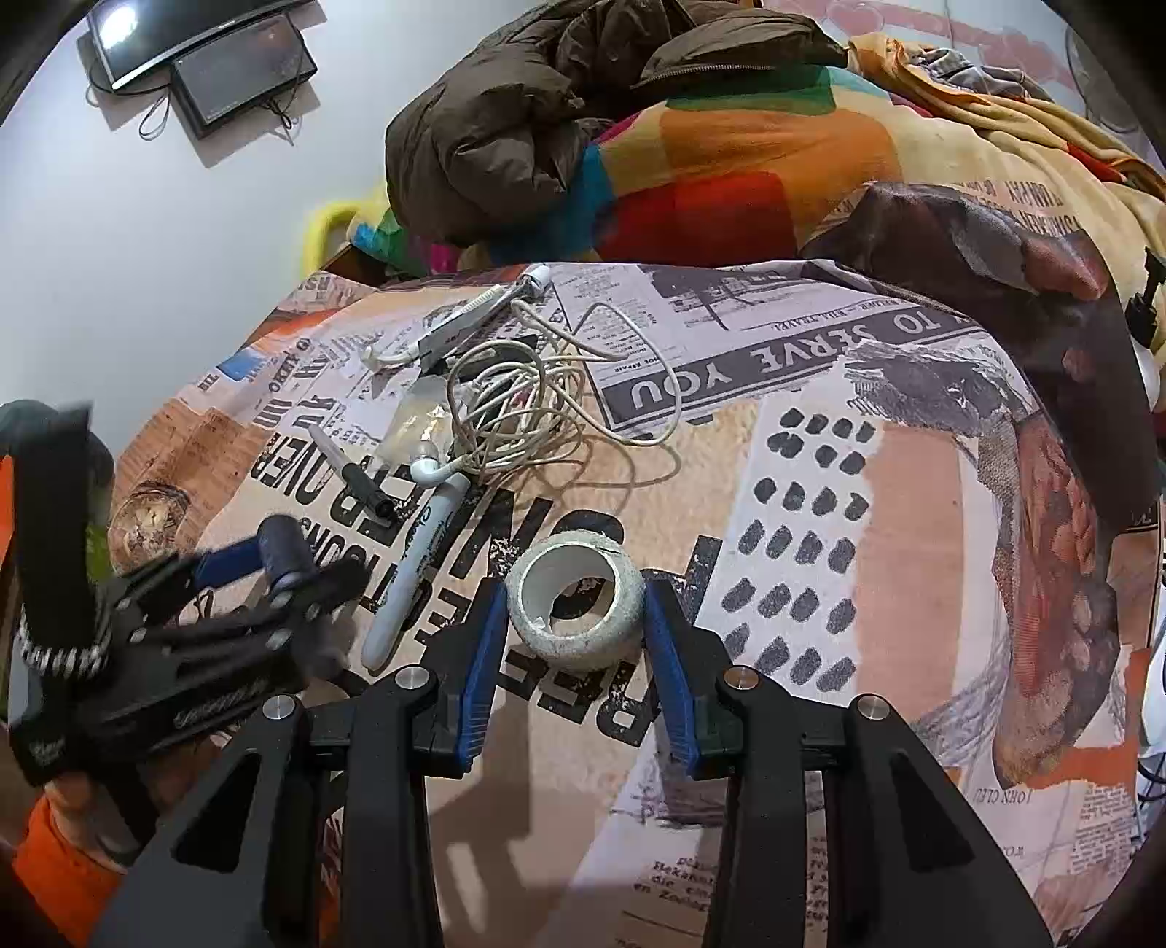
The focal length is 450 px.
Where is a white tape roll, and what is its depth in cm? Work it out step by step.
Position in the image: (565, 558)
Edge pixels: (533, 544), (620, 655)
Span in pixels = √((620 - 533)² + (655 - 544)²) = 141 px
Physical span ≈ 3.9 cm
Distance = focal length · physical span / span in pixels = 450 · 3.9 / 141 = 12.4 cm
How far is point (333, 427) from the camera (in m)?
0.261
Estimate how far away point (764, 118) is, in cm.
24.0
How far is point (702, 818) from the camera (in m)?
0.091
